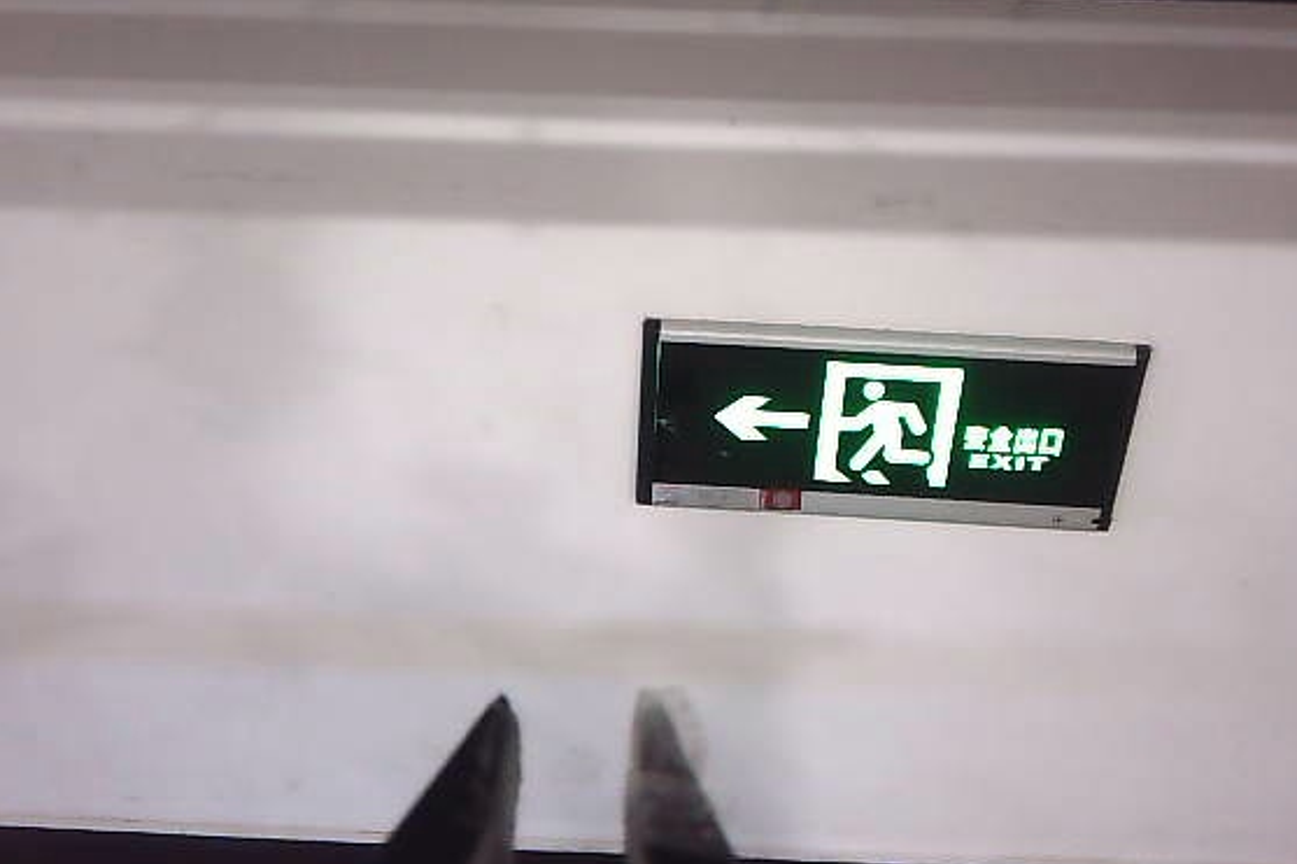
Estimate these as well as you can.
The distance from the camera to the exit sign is 81.1 cm.
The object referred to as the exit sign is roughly 36.8 cm long.
